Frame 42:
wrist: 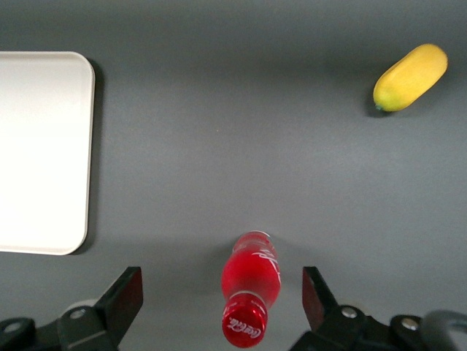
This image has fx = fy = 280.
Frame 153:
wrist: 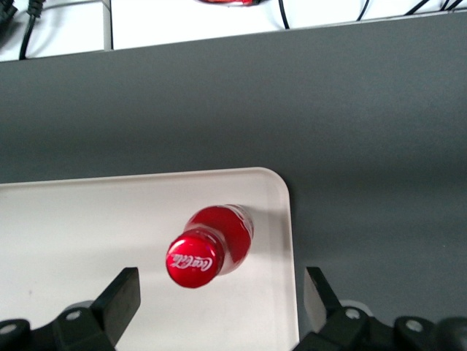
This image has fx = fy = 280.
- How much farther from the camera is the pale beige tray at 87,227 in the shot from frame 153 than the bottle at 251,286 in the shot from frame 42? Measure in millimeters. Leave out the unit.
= 129
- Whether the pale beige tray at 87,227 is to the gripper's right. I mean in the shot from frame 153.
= No
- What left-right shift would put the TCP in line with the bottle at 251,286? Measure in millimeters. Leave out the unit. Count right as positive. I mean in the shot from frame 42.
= 20
